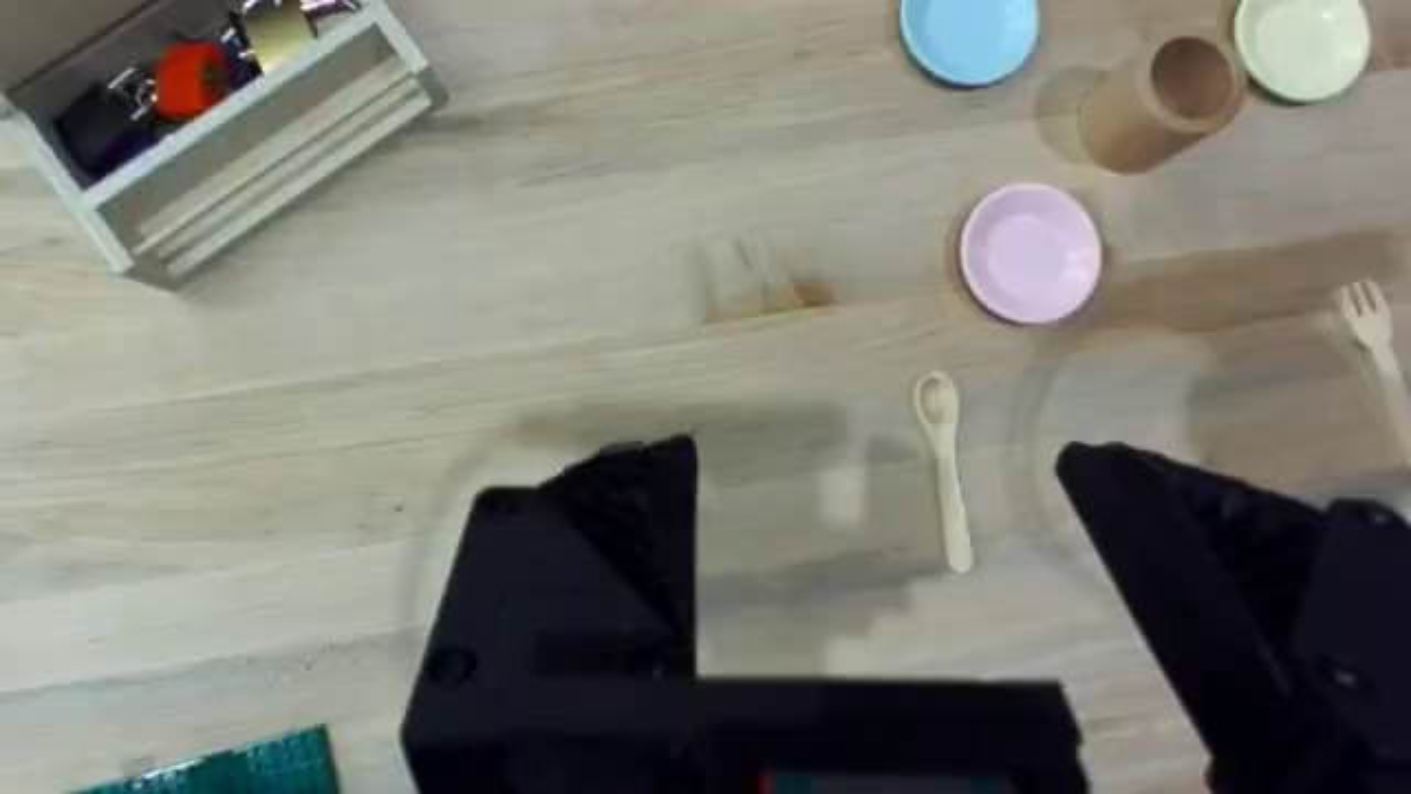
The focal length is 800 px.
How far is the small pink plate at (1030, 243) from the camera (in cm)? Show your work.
True span ~ 7.8 cm
Edge pixels: (1031, 184), (1031, 323)
Span in pixels = 323 - 184 = 139 px
Depth = focal length * true span / span in pixels = 800 * 7.8 / 139 = 44.9 cm
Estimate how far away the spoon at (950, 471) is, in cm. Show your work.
True span ~ 10.9 cm
Edge pixels: (931, 372), (970, 567)
Span in pixels = sqrt((970 - 931)**2 + (567 - 372)**2) = 199 px
Depth = focal length * true span / span in pixels = 800 * 10.9 / 199 = 43.8 cm
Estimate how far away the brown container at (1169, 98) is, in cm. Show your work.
True span ~ 5.5 cm
Edge pixels: (1134, 55), (1187, 147)
Span in pixels = sqrt((1187 - 1134)**2 + (147 - 55)**2) = 106 px
Depth = focal length * true span / span in pixels = 800 * 5.5 / 106 = 41.5 cm
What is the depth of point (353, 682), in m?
0.423
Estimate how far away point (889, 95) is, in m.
0.461
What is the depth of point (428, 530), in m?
0.431
